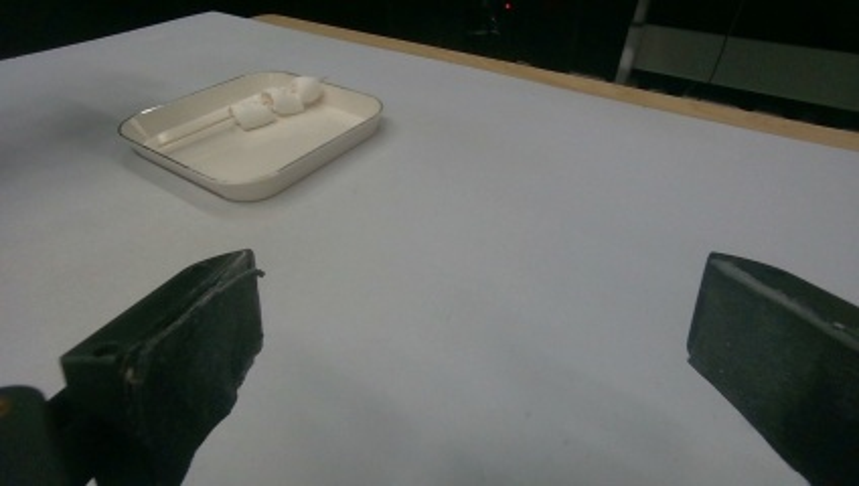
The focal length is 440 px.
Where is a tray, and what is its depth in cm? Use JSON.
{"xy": [244, 187], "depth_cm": 26.0}
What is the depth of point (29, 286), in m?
0.218
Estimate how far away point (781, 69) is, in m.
1.375
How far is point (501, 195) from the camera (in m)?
0.279
